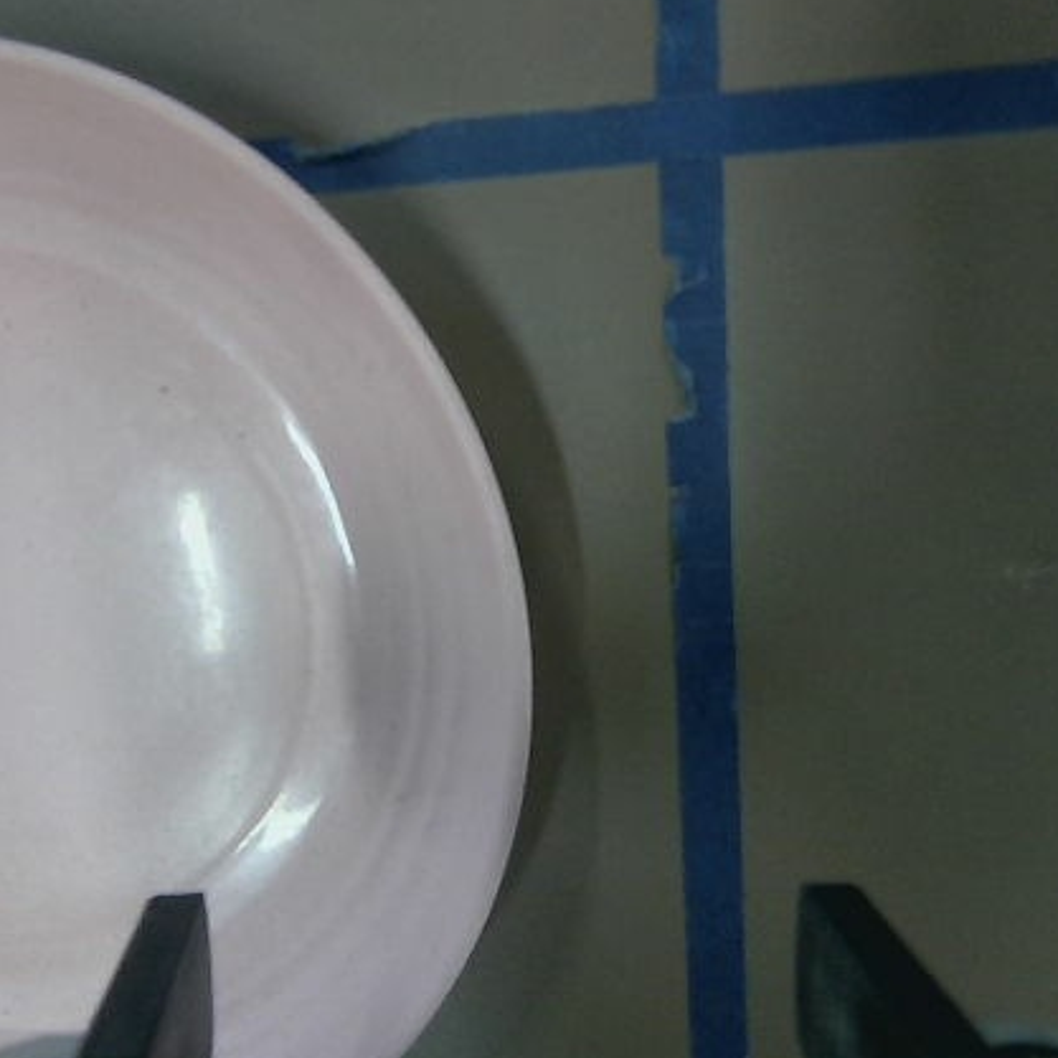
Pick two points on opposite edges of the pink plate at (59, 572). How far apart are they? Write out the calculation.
True size ≈ 17.1 cm
Opposite edges: (59, 57), (59, 1031)
Size in pixels = 1031 - 57 = 974 px
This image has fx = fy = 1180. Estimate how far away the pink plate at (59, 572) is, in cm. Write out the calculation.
Depth = focal length × true size / size in pixels = 1180 × 17.1 / 974 = 20.7 cm
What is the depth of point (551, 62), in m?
0.19
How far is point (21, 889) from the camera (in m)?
0.22
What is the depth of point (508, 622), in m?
0.19
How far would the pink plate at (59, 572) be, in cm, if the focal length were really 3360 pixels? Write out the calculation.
Depth = focal length × true size / size in pixels = 3360 × 17.1 / 974 = 59.0 cm
